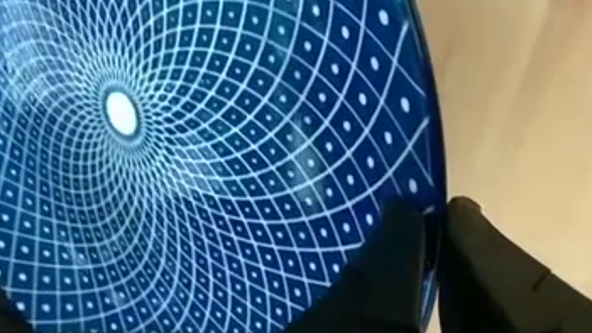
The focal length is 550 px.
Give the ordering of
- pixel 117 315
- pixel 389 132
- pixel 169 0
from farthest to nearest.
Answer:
pixel 117 315 > pixel 169 0 > pixel 389 132

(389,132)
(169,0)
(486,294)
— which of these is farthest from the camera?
(169,0)

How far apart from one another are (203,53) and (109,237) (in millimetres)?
71

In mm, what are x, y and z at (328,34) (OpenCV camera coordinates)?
(7, -26, 108)

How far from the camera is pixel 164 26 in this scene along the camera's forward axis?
5.62 inches

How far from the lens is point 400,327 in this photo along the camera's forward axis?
0.060 m

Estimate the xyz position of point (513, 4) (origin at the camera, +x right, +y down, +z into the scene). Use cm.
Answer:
(6.5, -4.9, 15.5)

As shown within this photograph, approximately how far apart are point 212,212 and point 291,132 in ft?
0.127

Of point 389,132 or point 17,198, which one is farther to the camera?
point 17,198

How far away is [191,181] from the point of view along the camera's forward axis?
0.154 metres

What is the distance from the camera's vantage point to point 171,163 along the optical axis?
0.158 meters

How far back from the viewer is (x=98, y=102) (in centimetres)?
16.6

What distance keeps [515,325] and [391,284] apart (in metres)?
0.016

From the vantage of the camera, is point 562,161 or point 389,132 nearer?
point 389,132

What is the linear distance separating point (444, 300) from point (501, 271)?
0.051ft

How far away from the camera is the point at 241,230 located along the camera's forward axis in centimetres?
14.5

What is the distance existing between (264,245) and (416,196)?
0.164ft

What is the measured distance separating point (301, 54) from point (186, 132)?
48mm

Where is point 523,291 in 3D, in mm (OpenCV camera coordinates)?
(29, 16, 67)

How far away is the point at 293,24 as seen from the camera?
11.4 cm

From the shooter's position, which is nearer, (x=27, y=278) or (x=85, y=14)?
(x=85, y=14)

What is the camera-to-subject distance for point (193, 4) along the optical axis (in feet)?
0.438

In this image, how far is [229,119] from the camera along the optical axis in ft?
0.455
